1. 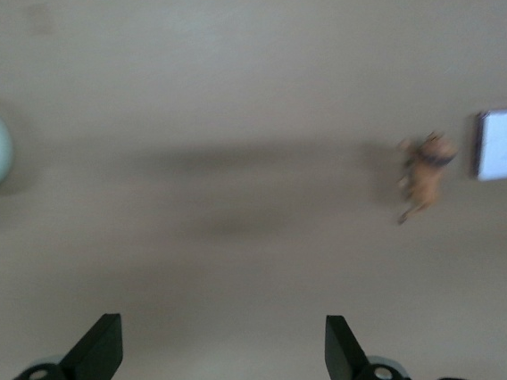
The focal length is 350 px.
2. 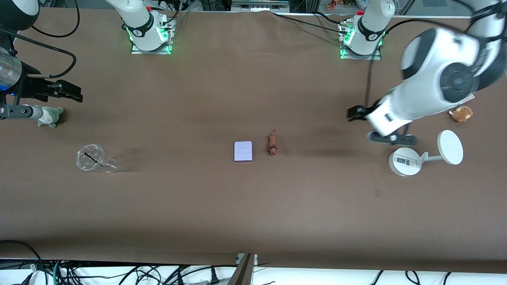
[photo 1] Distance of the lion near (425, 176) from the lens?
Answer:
0.425m
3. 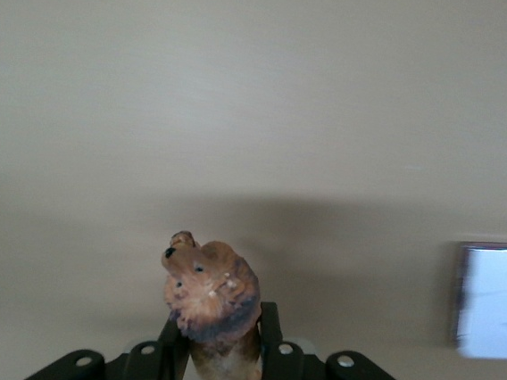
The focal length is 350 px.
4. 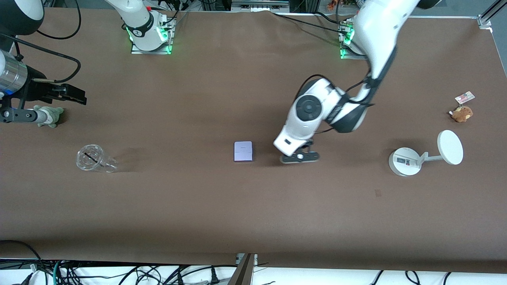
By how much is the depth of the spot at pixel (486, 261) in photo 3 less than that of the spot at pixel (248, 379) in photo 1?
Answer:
0.263m
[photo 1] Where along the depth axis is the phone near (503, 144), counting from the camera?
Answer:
0.456m
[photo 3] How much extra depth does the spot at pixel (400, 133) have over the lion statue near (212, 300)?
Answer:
0.136m
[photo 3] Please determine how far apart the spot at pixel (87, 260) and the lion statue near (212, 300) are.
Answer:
0.184m
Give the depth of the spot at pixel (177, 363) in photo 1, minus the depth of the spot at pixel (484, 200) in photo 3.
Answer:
0.242m
